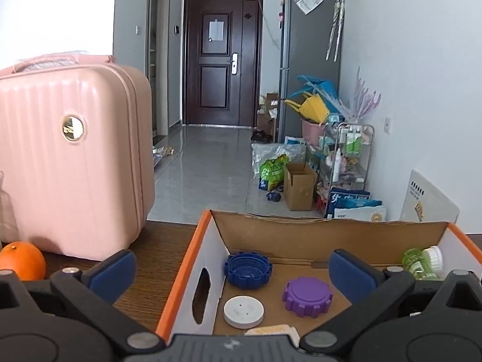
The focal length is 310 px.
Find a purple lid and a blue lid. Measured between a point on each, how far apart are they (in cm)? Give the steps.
Purple lid: at (307, 295), depth ≈ 29.3 cm
Blue lid: at (247, 269), depth ≈ 33.0 cm
Difference across the image ≈ 6.4 cm
Depth difference = 33.0 - 29.3 = 3.7 cm
Distance = √(difference across the image² + depth difference²) = √(6.4² + 3.7²) = 7.4 cm
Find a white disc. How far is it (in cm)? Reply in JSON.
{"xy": [243, 311], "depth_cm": 28.4}
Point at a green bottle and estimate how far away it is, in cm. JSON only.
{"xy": [418, 262], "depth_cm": 31.7}
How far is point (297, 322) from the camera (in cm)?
28.1
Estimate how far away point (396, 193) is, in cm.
143.1
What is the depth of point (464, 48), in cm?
80.6
